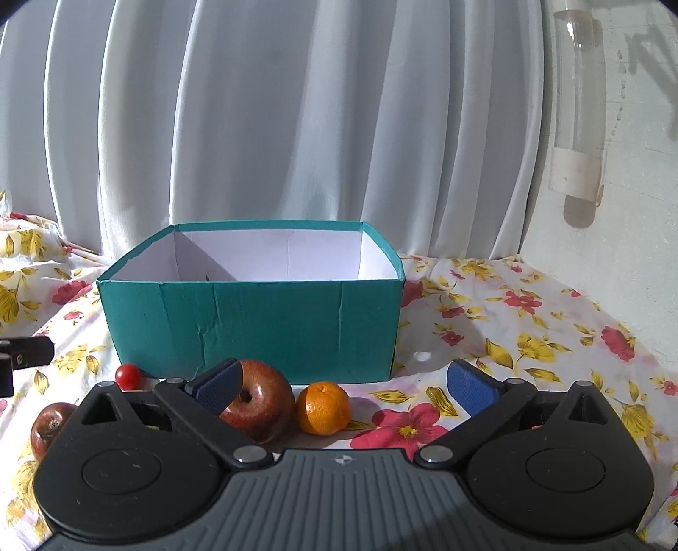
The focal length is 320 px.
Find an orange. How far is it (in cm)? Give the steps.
Pixel: (323, 406)
Endpoints: (296, 408), (350, 408)
Span in pixels = 350 - 296 = 54 px
Real span ≈ 4.1 cm
Depth = focal length · real span / span in pixels = 320 · 4.1 / 54 = 24.3 cm
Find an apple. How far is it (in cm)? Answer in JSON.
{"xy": [262, 410], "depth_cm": 20.7}
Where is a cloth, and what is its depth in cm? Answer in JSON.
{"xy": [502, 316], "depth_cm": 42.4}
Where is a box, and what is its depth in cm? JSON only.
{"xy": [304, 299], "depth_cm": 25.2}
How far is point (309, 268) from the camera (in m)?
0.460
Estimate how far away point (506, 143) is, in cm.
53.8
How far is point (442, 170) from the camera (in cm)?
54.6
